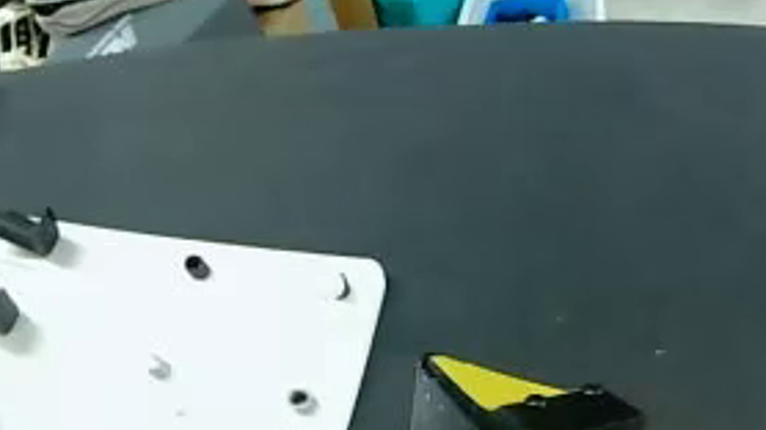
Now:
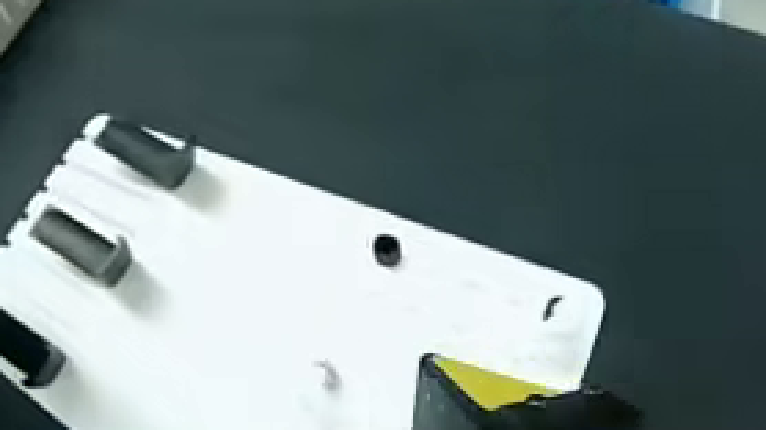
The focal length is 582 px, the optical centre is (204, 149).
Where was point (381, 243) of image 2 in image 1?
[190, 262]
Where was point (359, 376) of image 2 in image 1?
[186, 365]
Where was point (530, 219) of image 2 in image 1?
[319, 225]
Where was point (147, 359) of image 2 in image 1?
[35, 381]
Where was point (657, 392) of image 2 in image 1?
[450, 341]
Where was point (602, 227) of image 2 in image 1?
[383, 218]
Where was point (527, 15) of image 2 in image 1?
[322, 66]
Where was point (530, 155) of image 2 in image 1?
[319, 176]
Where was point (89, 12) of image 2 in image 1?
out of view
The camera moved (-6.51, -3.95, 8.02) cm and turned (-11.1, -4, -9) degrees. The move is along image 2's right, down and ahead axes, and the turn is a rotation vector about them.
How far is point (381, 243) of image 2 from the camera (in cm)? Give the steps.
In image 1: (190, 262)
Lens distortion: small
Without the rotation = (190, 262) rotated by (11.1, 4, 9) degrees = (222, 148)
Parallax in x = 222 - 381 = -159 px
Pixels from centre = 222 - 204 = 18 px
Depth = (focal length * move right - pixels from centre * move ahead) / parallax = (582 * (-6.51) - 18 * 8.02) / (-159) = (-3788.82 - 144.36) / (-159) = -3933.18 / (-159) = 24.7 cm
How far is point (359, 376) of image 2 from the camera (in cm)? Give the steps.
In image 1: (186, 365)
Lens distortion: too large to triangulate
Estimated depth ≈ 21.8 cm
